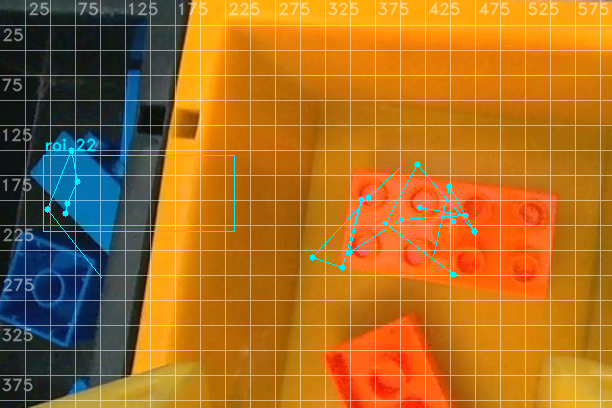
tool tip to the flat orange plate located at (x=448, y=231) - 7.9 centimetres
